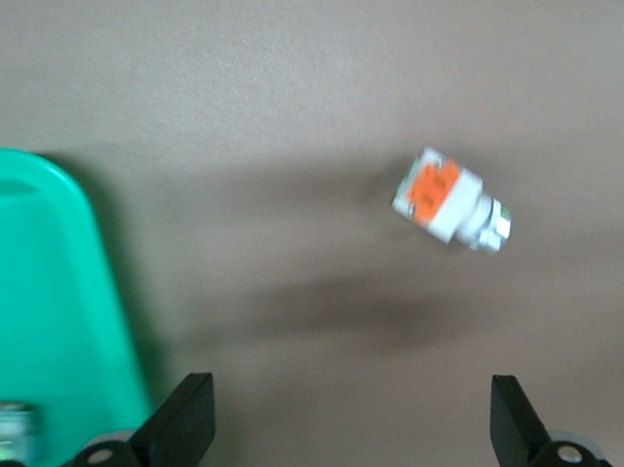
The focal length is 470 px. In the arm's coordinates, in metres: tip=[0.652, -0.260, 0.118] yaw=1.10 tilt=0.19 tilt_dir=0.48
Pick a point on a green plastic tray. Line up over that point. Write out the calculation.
Green plastic tray: at (45, 312)
Spot straight below the gripper: (335, 271)
Offset right in the image: about -0.162 m
Offset up in the image: about -0.011 m
Image right, in the arm's axes = (cos(yaw), sin(yaw)) = (cos(1.10), sin(1.10)) = (0.454, 0.891)
Image up, in the arm's axes = (-sin(yaw), cos(yaw)) = (-0.891, 0.454)
Move = offset right * image right + offset up * image up = -0.162 * (0.454, 0.891) + (-0.011) * (-0.891, 0.454) = (-0.064, -0.149) m
Goal = tip + move = (0.652, -0.260) + (-0.064, -0.149) = (0.588, -0.409) m
Distance to move = sqrt((-0.064)^2 + (-0.149)^2) = 0.162 m
Lined up before moving (within 0.02 m)? 0.162 >= 0.02, so no
